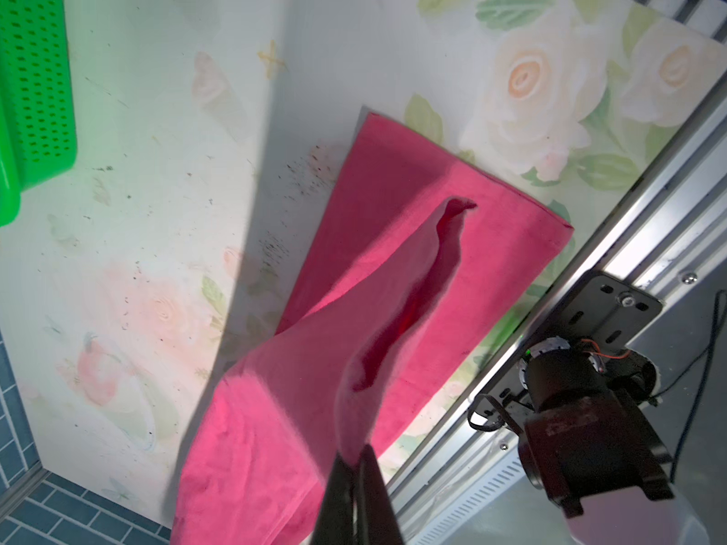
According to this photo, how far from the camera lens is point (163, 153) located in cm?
32.0

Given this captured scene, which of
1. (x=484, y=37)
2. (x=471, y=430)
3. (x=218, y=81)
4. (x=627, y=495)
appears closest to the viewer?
(x=627, y=495)

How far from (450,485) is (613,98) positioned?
457mm

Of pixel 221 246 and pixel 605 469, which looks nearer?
pixel 605 469

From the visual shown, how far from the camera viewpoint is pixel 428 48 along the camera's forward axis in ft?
0.819

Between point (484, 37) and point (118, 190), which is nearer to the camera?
point (484, 37)

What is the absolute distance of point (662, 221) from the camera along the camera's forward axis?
0.270 meters

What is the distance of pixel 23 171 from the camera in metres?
0.270

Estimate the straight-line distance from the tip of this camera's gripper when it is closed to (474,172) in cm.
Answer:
24.8

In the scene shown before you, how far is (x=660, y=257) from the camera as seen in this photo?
0.280m

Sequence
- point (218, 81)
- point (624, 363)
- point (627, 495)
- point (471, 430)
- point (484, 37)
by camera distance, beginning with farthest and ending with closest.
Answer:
point (471, 430)
point (624, 363)
point (218, 81)
point (484, 37)
point (627, 495)

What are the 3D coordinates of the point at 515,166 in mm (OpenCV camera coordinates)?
(129, -85, 275)

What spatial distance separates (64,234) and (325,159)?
38.4 cm

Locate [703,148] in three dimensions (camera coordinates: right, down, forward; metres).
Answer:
(0.255, -0.087, 0.250)

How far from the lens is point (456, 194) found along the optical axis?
0.287m

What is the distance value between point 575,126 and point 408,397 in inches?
12.19

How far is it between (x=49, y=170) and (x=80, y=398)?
466mm

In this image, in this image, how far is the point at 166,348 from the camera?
0.446 meters

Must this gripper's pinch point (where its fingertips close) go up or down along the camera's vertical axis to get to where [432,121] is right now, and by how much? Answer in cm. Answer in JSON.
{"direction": "up", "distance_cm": 17.3}

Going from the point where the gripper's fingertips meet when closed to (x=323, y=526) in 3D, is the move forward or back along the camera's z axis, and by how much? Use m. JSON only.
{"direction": "back", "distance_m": 0.031}

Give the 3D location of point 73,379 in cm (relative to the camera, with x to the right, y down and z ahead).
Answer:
(-53.8, 18.5, 52.8)

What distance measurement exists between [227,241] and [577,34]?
0.358 m

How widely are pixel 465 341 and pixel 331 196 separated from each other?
0.208 m

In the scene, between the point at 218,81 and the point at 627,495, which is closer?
the point at 627,495

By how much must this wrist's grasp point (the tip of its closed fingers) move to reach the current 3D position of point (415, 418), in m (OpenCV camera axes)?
(0.073, 0.126, 0.309)

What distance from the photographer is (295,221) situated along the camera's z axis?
327 mm

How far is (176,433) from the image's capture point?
53.5 centimetres
